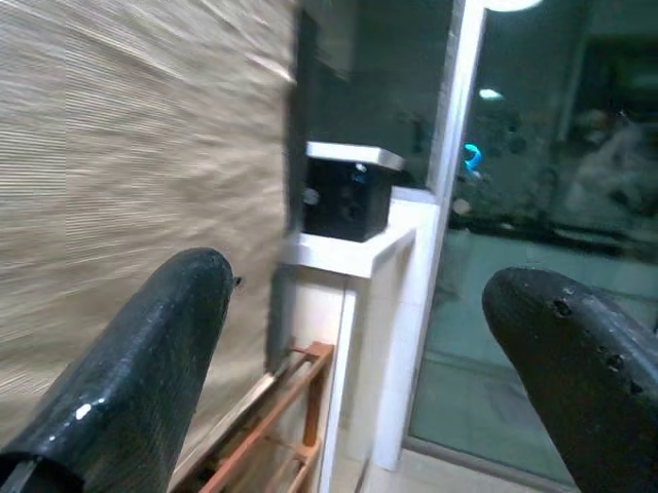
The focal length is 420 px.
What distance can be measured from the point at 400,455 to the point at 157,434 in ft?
4.330

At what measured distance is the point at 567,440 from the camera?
0.075 meters

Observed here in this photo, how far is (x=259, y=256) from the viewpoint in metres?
0.415

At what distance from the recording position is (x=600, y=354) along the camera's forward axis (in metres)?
0.066

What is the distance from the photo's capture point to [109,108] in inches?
9.00

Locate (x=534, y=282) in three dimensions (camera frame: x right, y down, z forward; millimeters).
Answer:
(42, 8, 83)

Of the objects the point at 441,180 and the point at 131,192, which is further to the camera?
the point at 441,180

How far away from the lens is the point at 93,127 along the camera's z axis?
0.221m

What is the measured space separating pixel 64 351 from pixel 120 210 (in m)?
0.083

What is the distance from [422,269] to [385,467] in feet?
1.880

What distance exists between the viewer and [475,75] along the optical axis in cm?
100.2

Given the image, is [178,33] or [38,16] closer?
[38,16]

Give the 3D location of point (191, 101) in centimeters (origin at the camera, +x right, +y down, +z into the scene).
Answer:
(-9.3, -9.7, 29.0)

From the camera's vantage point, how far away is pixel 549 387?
7.9cm

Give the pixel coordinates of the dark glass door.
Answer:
(555, 154)

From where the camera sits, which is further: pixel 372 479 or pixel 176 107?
pixel 372 479

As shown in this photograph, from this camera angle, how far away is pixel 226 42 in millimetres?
317

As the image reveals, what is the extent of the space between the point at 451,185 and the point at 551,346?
978mm
